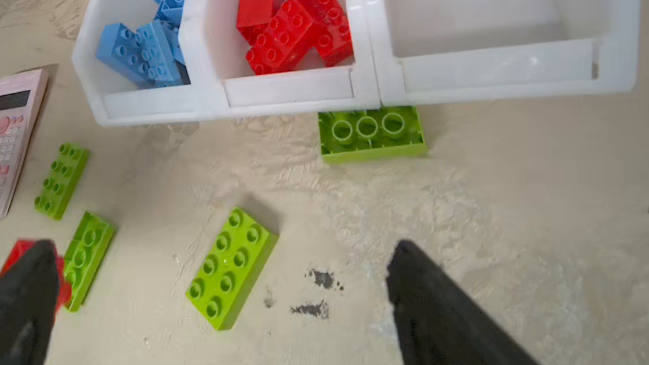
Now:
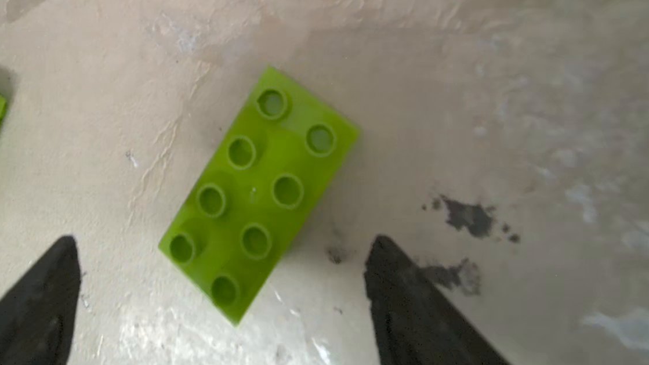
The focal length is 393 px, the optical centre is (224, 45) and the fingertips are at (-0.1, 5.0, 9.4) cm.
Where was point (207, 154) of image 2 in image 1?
[210, 252]
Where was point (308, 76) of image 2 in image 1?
[254, 209]
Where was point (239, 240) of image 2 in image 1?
[218, 285]
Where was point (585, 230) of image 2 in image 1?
[368, 282]
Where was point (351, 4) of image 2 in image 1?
[276, 177]
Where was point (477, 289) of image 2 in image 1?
[327, 315]
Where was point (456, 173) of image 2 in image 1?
[318, 257]
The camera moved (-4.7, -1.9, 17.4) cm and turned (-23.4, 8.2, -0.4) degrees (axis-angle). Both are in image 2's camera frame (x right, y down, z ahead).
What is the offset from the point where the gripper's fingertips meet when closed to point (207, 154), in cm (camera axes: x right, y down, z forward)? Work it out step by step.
In image 1: (210, 252)
Lens distortion: small, but non-square pixels can throw off triangulation
Estimated depth ≈ 14.0 cm
Right of the camera ≈ -0.6 cm
Down from the camera ≈ 3.6 cm
Offset = (right, down, depth) - fingertips = (-0.6, 3.6, 14.0) - (-0.1, 5.0, 9.4) = (-0.5, -1.4, 4.6) cm
Between the fingers? no
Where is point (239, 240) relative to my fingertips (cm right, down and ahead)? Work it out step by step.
In image 1: (218, 285)
Lens distortion: small, but non-square pixels can throw off triangulation
Estimated depth ≈ 11.0 cm
Right of the camera ≈ 0.4 cm
Down from the camera ≈ 5.1 cm
Offset = (right, down, depth) - fingertips = (0.4, 5.1, 11.0) - (-0.1, 5.0, 9.4) = (0.5, 0.1, 1.6) cm
Between the fingers? maybe
